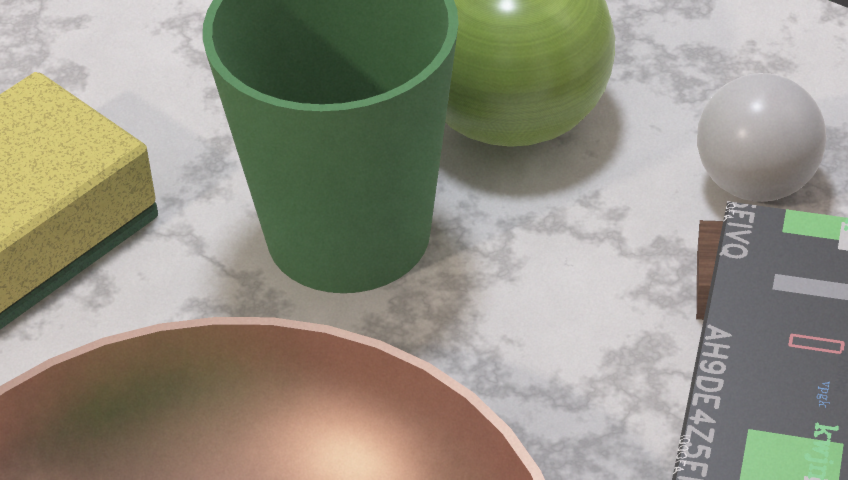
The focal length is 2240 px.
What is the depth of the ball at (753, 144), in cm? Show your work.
Real size ≈ 4.2 cm
Edges: (716, 183), (806, 92)
Size in the image = √((806 - 716)² + (183 - 92)²) = 128 px
Distance from the camera = focal length × real size / size in the image = 2240 × 4.2 / 128 = 73.5 cm
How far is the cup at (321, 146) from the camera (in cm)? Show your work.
Real size ≈ 6.4 cm
Edges: (236, 146), (441, 146)
Size in the image = 441 - 236 = 205 px
Distance from the camera = focal length × real size / size in the image = 2240 × 6.4 / 205 = 69.9 cm
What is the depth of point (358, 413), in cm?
66.5
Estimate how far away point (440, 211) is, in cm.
76.0
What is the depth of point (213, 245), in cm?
75.3
